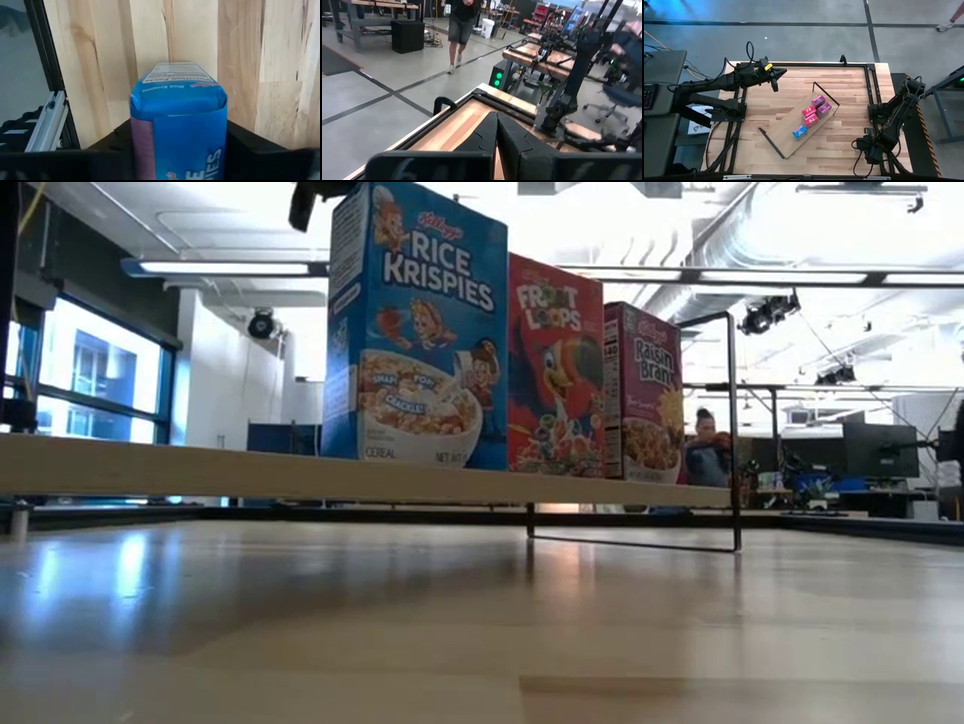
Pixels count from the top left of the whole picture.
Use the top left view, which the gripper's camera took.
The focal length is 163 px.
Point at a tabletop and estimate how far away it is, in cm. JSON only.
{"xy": [190, 34], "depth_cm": 17.2}
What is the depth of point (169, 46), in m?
0.176
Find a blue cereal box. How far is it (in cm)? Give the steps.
Location: (178, 131)
Edges: (130, 120), (227, 120)
Size in pixels = 227 - 130 = 97 px
Real size ≈ 3.8 cm
Distance from the camera = focal length × real size / size in pixels = 163 × 3.8 / 97 = 6.4 cm
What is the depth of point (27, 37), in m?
0.203
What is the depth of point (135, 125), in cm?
6.4
